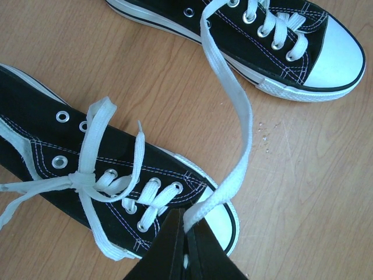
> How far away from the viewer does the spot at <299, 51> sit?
17.8 centimetres
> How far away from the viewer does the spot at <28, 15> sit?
19.3 centimetres
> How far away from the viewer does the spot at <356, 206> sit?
24.4 centimetres
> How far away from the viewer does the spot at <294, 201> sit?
23.3 centimetres
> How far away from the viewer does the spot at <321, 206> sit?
23.7 centimetres
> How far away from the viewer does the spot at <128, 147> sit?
17.6 centimetres
